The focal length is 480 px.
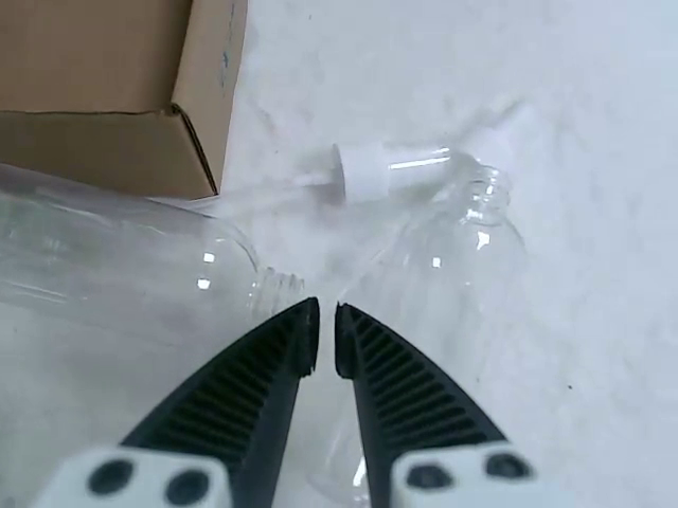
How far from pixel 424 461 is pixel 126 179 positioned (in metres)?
0.142

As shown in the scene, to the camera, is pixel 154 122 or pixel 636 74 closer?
pixel 154 122

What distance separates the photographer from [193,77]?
14.5 centimetres

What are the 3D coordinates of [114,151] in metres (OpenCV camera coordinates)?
(-0.073, -0.032, 0.151)

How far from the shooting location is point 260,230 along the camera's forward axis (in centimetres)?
18.2

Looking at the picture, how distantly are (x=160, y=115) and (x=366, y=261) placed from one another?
0.282 feet

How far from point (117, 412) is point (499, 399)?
0.127m

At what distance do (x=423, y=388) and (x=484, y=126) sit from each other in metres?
0.143

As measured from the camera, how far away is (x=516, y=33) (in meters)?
0.230

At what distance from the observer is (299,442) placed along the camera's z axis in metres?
0.156

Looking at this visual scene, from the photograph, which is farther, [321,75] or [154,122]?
[321,75]

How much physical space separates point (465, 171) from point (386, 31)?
0.081 meters

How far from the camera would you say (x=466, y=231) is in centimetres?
18.8

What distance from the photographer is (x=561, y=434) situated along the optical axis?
16.3 cm

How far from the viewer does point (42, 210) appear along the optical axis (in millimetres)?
176

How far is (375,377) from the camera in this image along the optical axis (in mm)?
106

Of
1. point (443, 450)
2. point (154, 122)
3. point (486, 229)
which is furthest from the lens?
point (486, 229)

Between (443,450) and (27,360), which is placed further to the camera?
(27,360)

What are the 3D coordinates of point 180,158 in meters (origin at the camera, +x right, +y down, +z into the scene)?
(-0.053, -0.031, 0.154)

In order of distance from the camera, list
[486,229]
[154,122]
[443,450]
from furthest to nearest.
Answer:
[486,229], [154,122], [443,450]

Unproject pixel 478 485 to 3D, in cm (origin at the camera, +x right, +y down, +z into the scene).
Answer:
(1.9, 3.4, 7.1)

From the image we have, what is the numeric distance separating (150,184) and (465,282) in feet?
0.395

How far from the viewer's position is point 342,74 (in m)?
0.212
